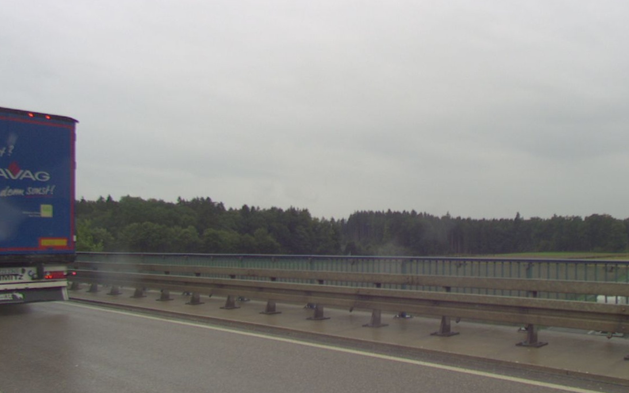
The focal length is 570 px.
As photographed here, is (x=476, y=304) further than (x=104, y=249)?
No

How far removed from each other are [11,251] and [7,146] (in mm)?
1838

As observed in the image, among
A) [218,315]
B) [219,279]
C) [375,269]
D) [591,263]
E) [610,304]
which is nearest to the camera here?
[610,304]

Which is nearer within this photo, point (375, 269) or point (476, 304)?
point (476, 304)

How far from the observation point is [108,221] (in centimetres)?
1203

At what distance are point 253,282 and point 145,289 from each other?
4.13 meters

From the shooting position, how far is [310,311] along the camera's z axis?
10878 millimetres

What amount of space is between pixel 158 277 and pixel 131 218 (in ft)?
11.9

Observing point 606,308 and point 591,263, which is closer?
point 606,308

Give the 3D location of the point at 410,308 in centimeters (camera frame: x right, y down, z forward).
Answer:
(136, 154, 793)

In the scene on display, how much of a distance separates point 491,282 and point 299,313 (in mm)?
4356

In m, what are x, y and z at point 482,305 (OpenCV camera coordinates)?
(2.18, 1.37, 7.15)

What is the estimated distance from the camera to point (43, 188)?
1144cm

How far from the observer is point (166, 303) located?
1350cm

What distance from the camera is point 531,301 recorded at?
6.54 m

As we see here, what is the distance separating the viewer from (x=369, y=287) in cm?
995

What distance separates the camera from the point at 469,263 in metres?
8.43

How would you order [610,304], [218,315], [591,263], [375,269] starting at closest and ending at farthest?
[610,304]
[591,263]
[375,269]
[218,315]

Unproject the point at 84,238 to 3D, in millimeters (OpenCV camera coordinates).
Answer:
(-4436, 826, 11856)

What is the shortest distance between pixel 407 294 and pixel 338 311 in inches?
113

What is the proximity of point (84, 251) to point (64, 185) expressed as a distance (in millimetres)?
1281

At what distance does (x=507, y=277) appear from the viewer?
796 cm

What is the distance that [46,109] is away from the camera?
11462 mm
